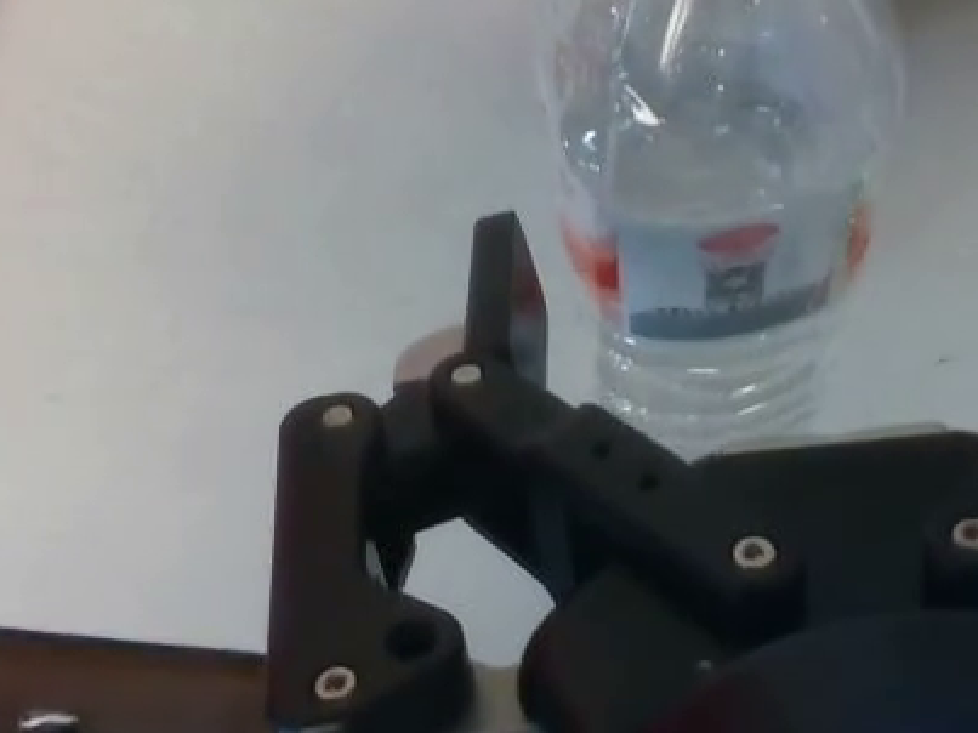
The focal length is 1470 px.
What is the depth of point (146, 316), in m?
0.415
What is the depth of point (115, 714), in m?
1.086
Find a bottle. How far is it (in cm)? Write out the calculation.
Pixel: (724, 122)
Edge pixels: (554, 132), (886, 132)
Size in the image = 886 − 554 = 332 px
True size ≈ 5.6 cm
Depth = focal length × true size ÷ size in the image = 1470 × 5.6 ÷ 332 = 24.8 cm
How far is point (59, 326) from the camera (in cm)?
41.8
